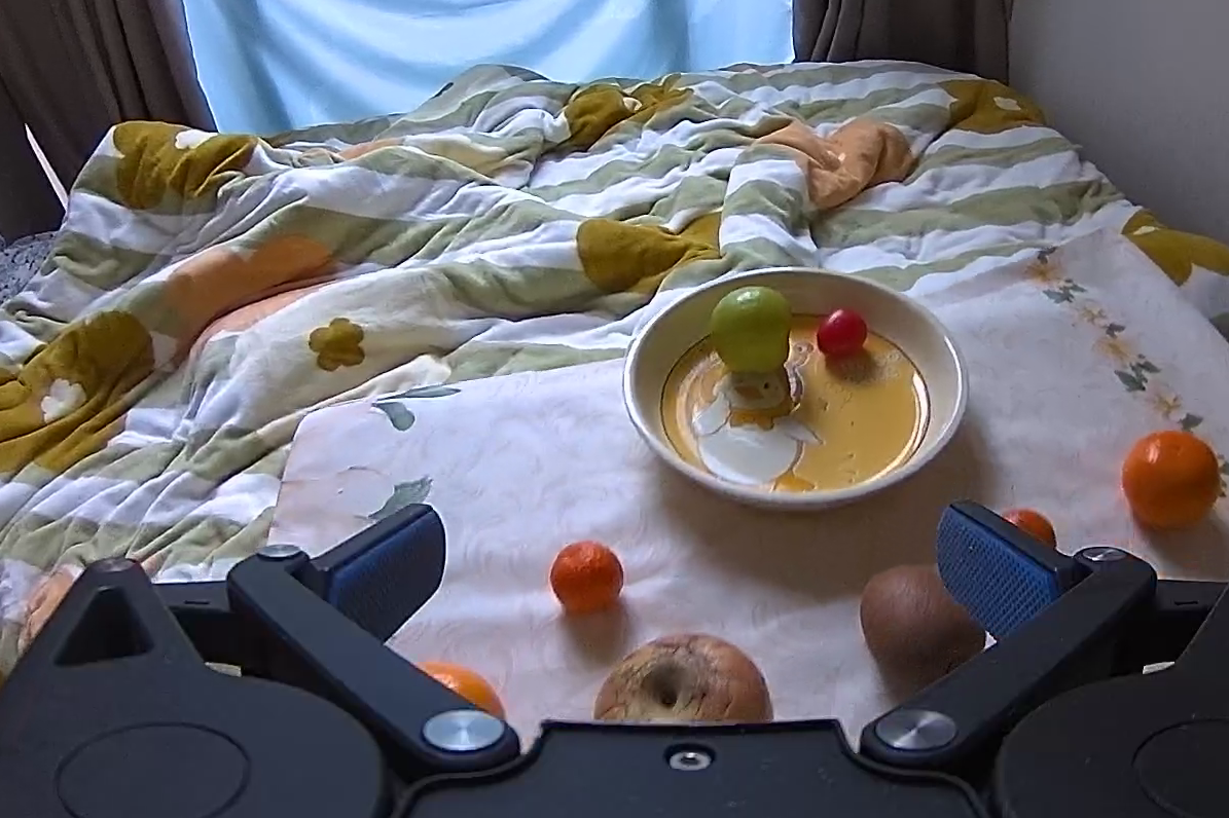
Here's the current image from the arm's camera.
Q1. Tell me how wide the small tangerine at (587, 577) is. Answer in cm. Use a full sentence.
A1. The true width of the small tangerine at (587, 577) is 3.6 cm.

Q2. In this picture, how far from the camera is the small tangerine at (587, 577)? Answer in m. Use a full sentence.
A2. Seen from the camera, the small tangerine at (587, 577) lies at a depth of 0.346 m.

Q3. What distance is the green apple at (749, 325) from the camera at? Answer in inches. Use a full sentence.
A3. The green apple at (749, 325) has a depth from the camera of 17.7 in.

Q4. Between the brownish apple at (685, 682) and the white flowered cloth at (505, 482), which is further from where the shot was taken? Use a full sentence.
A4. Between the white flowered cloth at (505, 482) and the brownish apple at (685, 682), the greater distance from the camera belongs to the white flowered cloth.

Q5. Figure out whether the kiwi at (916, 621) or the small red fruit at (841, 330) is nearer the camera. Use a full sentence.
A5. Comparing the small red fruit at (841, 330) and the kiwi at (916, 621), the smaller distance from the camera belongs to the kiwi.

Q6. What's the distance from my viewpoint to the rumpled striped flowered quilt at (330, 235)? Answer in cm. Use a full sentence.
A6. The rumpled striped flowered quilt at (330, 235) appears at a camera distance of 91.6 cm.

